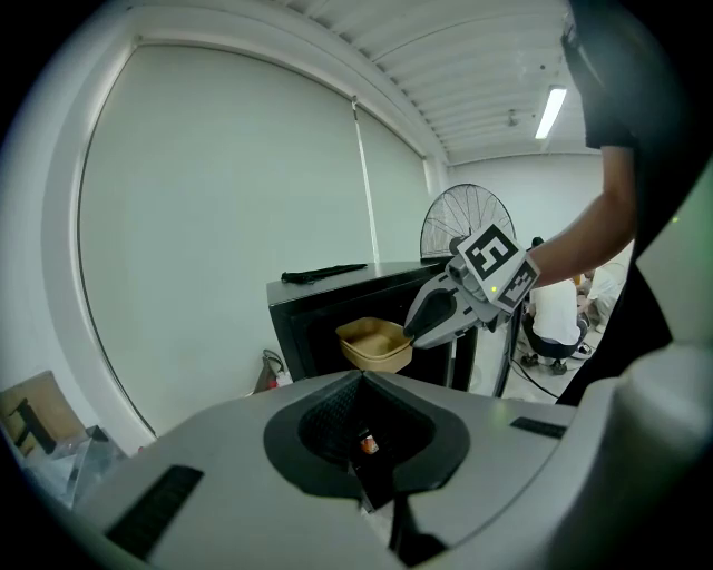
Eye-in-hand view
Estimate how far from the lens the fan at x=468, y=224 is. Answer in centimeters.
I'd say 96.6 centimeters.

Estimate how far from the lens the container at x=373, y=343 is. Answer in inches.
About 14.3 inches.

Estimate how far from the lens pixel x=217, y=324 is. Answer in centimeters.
About 64.0 centimeters from the camera.

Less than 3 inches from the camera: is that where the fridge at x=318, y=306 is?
no

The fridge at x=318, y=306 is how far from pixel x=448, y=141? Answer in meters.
It comes to 4.136 meters.

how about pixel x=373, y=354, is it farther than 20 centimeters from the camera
yes

